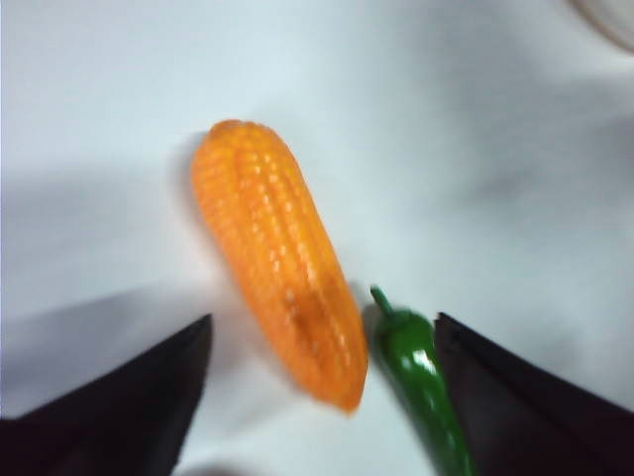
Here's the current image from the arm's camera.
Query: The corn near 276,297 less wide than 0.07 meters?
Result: Yes.
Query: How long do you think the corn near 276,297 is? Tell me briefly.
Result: Looks like 0.142 meters.
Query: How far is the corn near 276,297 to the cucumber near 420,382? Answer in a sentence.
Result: It comes to 0.079 meters.
